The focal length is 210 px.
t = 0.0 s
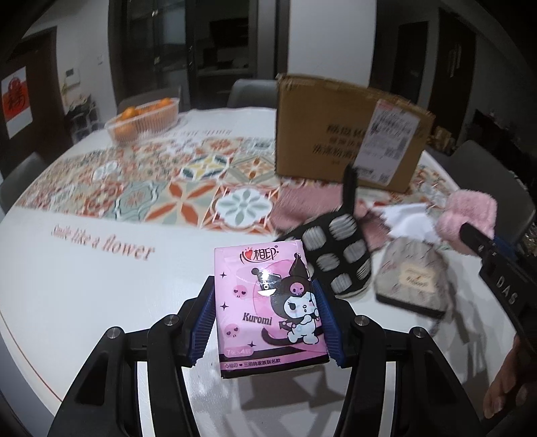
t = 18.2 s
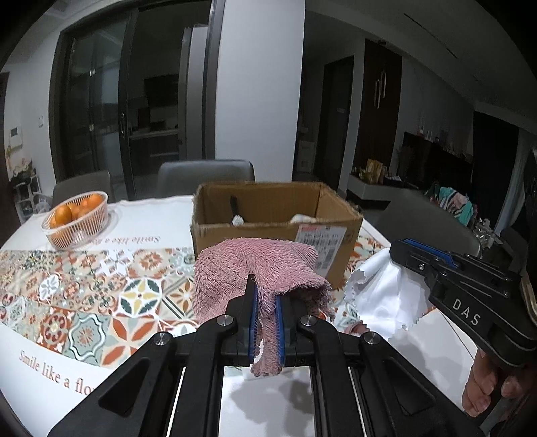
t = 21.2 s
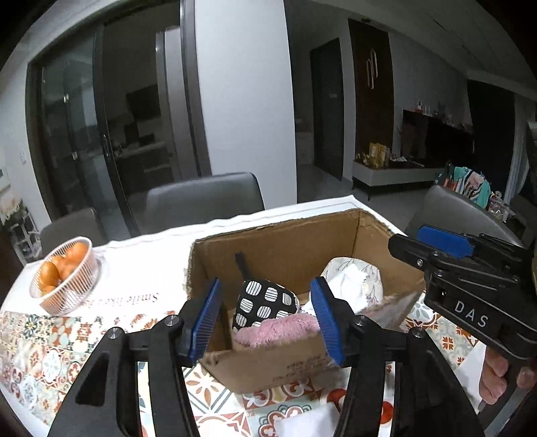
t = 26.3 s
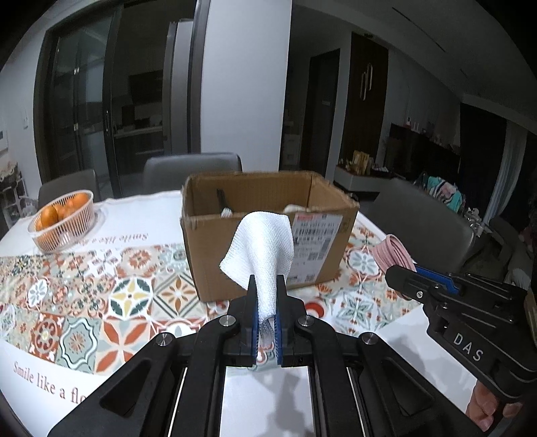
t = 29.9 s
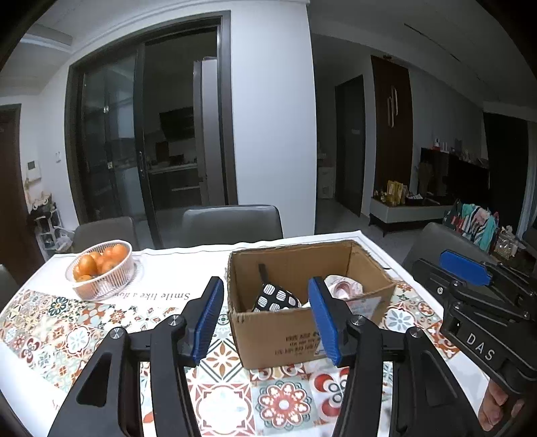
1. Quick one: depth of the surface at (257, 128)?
50.1 inches
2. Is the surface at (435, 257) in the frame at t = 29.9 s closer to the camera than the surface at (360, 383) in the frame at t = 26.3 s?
No
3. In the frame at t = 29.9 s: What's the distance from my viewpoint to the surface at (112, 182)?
53.6 inches
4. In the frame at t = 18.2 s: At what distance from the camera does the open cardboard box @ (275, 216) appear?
15.6 inches
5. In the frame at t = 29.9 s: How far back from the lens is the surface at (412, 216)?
82.0 inches
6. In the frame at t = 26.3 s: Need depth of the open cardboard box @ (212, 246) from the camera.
9.1 inches
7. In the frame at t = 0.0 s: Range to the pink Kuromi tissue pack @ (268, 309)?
3.5 inches
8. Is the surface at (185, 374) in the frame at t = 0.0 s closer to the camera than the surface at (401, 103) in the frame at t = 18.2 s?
Yes
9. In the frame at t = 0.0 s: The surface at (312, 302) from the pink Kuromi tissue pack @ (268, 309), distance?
0.8 inches
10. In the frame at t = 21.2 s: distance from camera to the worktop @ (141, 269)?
16.2 inches
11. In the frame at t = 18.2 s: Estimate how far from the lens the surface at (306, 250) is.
5.4 inches
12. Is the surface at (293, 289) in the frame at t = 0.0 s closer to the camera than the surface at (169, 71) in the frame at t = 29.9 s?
Yes
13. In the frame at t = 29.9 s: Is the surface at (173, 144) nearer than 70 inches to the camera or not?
No
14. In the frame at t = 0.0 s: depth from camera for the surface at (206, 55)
101.2 inches
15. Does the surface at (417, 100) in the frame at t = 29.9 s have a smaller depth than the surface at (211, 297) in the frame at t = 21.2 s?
No
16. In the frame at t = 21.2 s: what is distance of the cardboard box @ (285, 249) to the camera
10.4 inches
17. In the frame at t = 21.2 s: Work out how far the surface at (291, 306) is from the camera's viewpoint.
9.8 inches
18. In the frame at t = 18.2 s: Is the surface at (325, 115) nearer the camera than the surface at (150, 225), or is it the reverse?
The surface at (150, 225)
